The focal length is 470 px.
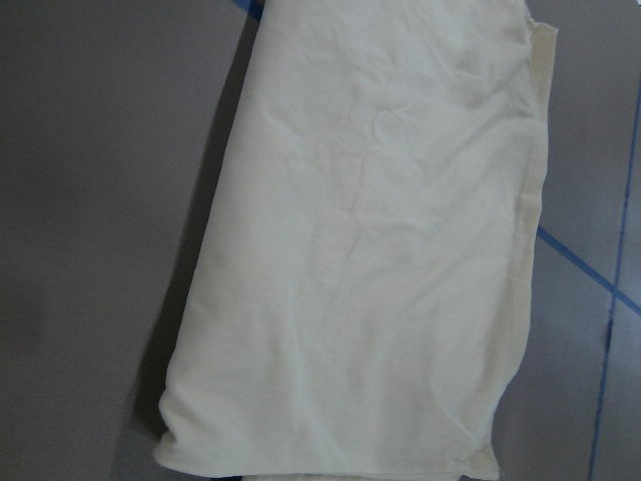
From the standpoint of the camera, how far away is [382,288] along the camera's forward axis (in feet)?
0.95

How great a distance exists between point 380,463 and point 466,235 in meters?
0.17

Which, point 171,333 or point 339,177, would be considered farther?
point 339,177

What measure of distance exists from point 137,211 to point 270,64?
10.3 cm

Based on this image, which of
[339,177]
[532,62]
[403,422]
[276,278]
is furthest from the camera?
[532,62]

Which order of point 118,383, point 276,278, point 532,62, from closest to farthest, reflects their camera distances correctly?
point 118,383
point 276,278
point 532,62

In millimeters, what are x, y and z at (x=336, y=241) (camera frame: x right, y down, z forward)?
(9, -1, 268)

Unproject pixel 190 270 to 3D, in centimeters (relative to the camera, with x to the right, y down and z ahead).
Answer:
(-6.4, 1.3, 22.7)

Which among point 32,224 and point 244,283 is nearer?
point 32,224

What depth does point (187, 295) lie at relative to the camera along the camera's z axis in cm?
22.3

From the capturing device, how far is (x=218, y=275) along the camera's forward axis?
22.3cm

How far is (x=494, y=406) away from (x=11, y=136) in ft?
1.13

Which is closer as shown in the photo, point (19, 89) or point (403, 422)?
point (19, 89)

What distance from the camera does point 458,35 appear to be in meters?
0.33

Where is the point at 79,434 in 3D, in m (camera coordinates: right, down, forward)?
(-0.103, 0.082, 0.199)

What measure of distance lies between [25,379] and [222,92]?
0.16 meters

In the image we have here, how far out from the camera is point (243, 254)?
0.23 meters

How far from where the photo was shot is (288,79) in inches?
9.86

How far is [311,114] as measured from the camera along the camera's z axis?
10.21 inches

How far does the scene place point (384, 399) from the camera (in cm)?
28.8

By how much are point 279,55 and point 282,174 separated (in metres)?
0.06

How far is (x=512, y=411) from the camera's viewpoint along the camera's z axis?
14.98 inches

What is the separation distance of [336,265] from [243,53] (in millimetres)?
124
